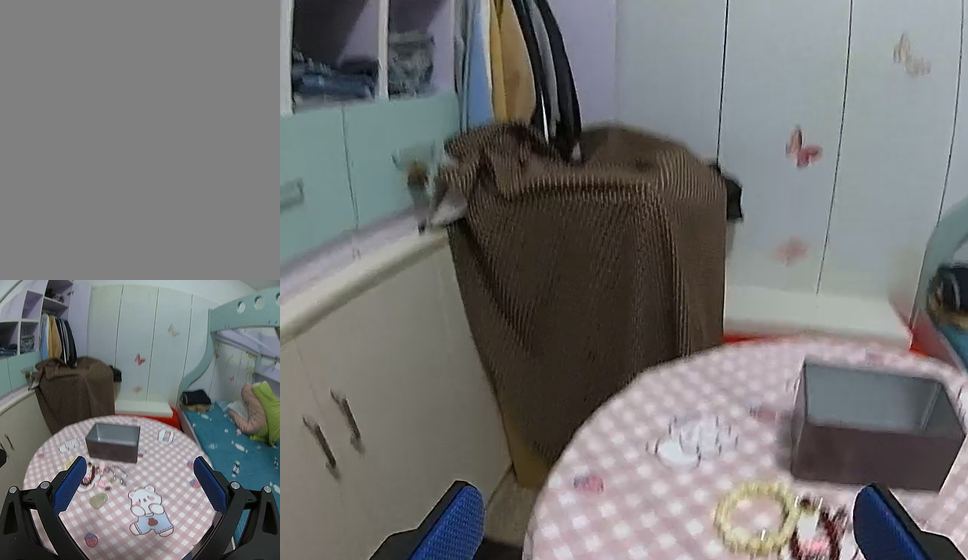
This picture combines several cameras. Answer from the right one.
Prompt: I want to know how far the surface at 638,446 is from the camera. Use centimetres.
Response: 39.1 cm

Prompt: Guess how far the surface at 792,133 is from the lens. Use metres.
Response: 1.372 m

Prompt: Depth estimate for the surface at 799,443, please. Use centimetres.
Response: 32.8 cm

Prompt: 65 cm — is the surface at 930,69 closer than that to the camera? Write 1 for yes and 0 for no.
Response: 0

